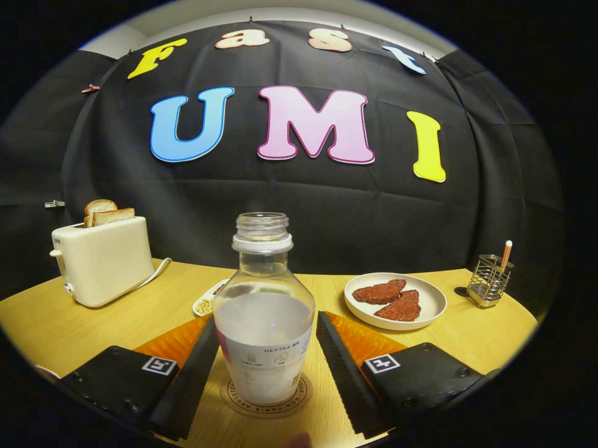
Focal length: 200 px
depth at the cream toaster seen at (102, 261) ... 220 mm
the spot at (397, 240) observed depth ... 593 mm
depth reading for the white plate seen at (429, 308) ... 285 mm
the spot at (239, 282) depth ... 105 mm
d_depth(the spot at (97, 222), the spot at (270, 292)) ... 127 mm
deeper of the spot at (435, 298) and the spot at (440, 196) ... the spot at (440, 196)
the spot at (380, 244) camera distance ... 591 mm
3D dist the cream toaster seen at (102, 261) to the white plate seen at (429, 308) ... 588 mm
